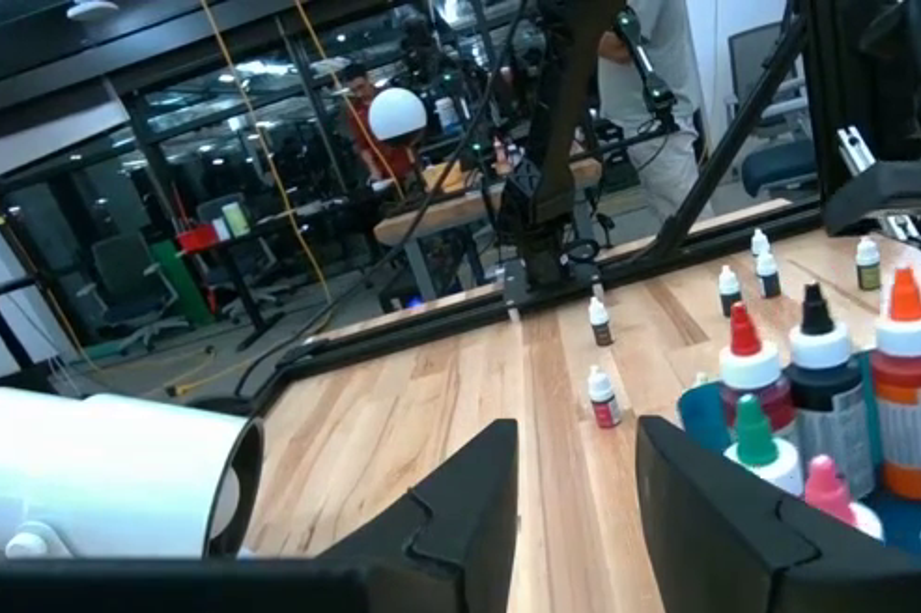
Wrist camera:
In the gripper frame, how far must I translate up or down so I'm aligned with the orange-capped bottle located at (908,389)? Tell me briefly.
Move the gripper 6 centimeters down.
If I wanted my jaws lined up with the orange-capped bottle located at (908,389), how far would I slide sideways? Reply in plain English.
16 centimeters right to line up with the orange-capped bottle located at (908,389).
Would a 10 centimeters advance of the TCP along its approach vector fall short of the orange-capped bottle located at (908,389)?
Yes.
